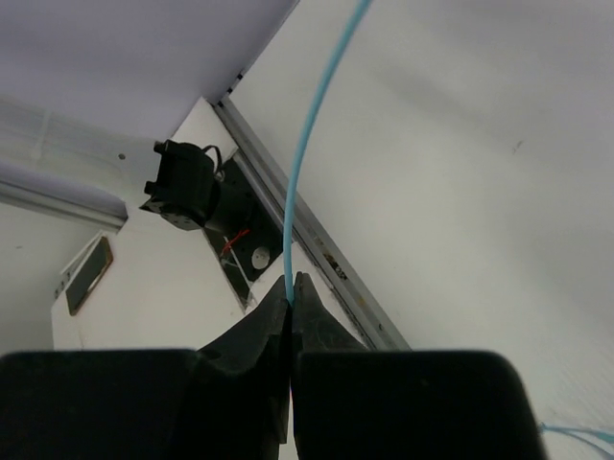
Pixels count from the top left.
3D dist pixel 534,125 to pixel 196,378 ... 36.5 cm.
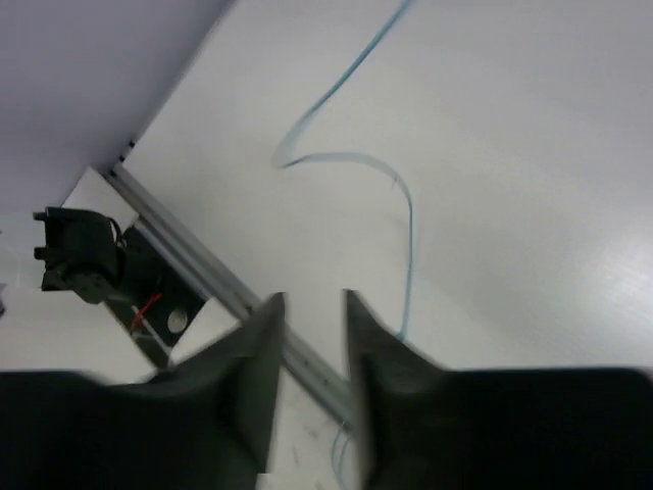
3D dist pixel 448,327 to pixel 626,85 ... 26.1 cm.
